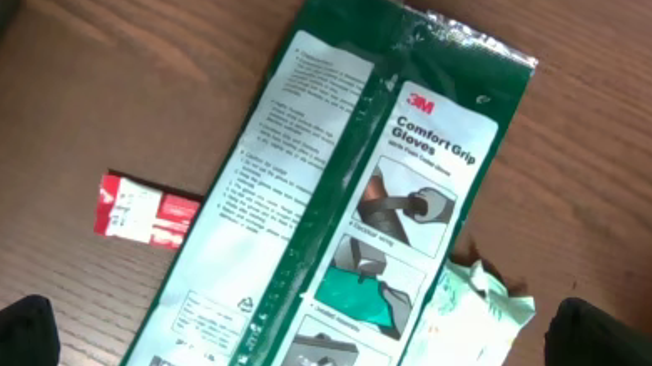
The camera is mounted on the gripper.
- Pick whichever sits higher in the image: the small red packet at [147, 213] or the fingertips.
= the small red packet at [147, 213]
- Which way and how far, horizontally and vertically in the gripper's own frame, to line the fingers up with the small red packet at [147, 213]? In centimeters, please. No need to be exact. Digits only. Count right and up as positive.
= -8, -10
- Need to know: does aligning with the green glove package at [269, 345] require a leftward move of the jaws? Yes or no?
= yes
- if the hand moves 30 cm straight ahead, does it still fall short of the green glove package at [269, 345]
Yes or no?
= no
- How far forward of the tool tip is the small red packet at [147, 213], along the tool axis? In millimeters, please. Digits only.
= 183
